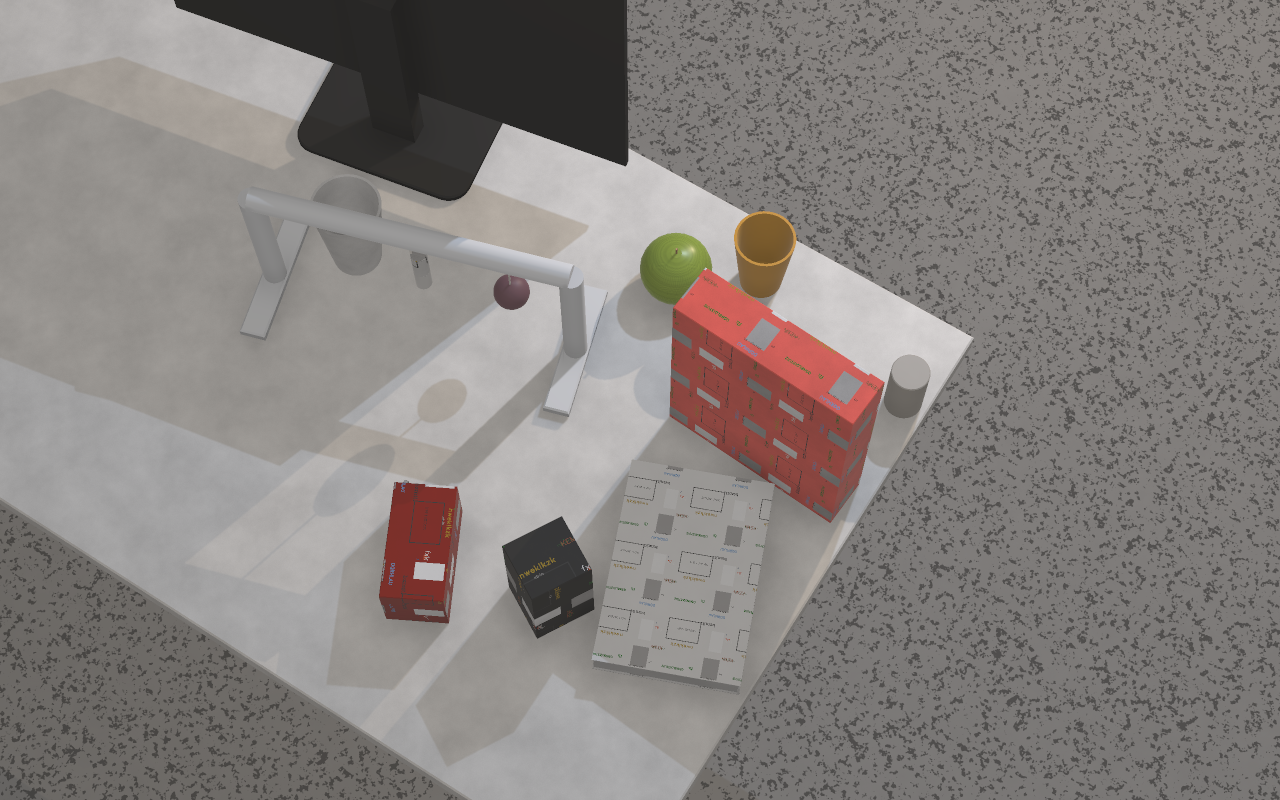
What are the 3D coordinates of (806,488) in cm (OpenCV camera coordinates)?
(17.9, 9.5, 227.7)

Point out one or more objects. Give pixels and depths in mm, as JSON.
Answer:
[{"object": "cylinder", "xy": [907, 386], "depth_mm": 2296}, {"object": "box", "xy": [421, 552], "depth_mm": 2223}]

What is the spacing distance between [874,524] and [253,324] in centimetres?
106.1

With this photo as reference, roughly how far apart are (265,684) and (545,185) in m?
0.912

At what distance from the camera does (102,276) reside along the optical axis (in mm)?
2438

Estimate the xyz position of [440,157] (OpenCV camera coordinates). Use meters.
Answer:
(-0.234, -0.285, 2.491)

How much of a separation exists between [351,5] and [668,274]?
0.452 m

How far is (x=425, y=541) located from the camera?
7.308 feet

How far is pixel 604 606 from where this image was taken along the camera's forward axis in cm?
224.2

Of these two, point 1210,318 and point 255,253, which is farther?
point 1210,318

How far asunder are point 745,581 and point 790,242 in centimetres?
38.9

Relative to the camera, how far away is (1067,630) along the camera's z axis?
3.005 metres

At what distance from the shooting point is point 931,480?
3.099 m

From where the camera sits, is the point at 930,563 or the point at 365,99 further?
the point at 930,563

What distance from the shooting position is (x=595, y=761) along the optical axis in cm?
220.7

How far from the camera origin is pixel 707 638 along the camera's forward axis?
222.8 cm

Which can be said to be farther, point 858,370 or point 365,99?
point 365,99

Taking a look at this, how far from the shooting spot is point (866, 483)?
2333 millimetres
